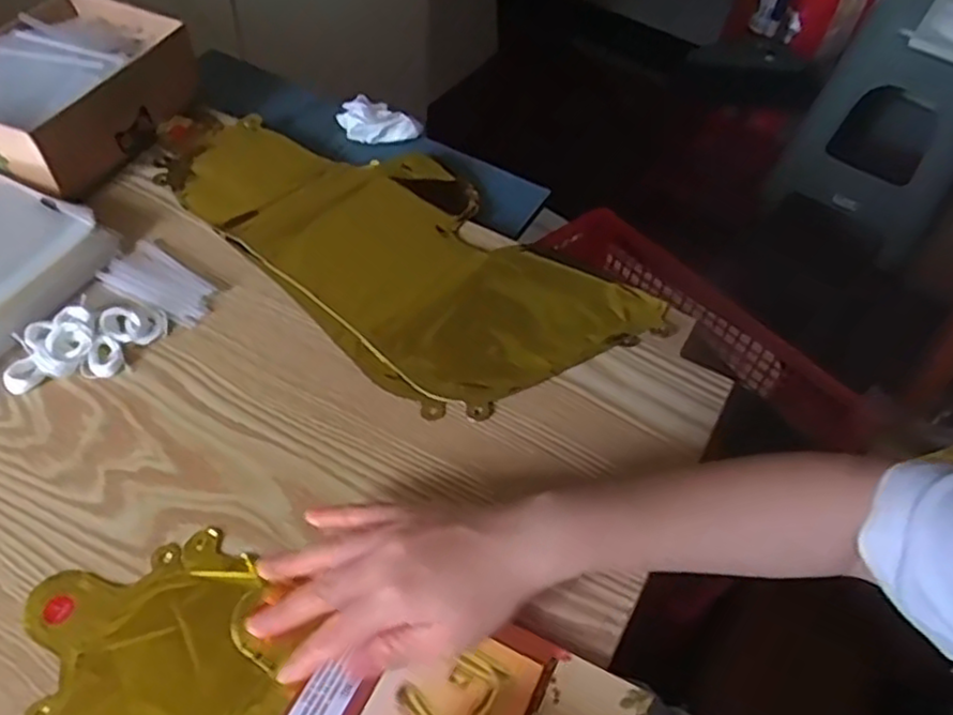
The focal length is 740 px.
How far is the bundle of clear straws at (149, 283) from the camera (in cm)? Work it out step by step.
Edges: (113, 259), (199, 321)
Real size ≈ 7.7 cm
Size in the image = √((199 - 113)² + (321 - 259)²) = 106 px
Depth = focal length · real size / size in the image = 740 · 7.7 / 106 = 53.8 cm
